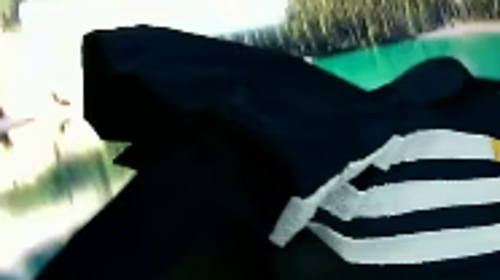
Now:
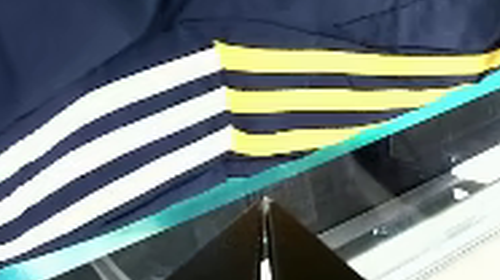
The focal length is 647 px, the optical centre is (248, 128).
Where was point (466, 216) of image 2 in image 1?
out of view
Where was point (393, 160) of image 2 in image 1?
out of view
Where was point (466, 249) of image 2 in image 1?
out of view
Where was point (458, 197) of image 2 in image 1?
out of view
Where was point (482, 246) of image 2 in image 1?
out of view
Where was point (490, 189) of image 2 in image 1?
out of view
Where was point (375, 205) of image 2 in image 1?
out of view
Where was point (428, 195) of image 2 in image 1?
out of view
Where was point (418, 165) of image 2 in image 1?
out of view
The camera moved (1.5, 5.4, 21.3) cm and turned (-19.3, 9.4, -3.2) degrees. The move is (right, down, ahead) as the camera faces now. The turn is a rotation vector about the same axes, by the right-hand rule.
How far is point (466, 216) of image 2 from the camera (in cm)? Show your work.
Same point in image 1: out of view, so can't triangulate
Depth ≈ 43.7 cm
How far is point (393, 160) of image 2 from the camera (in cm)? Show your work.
Same point in image 1: out of view, so can't triangulate
Depth ≈ 39.8 cm
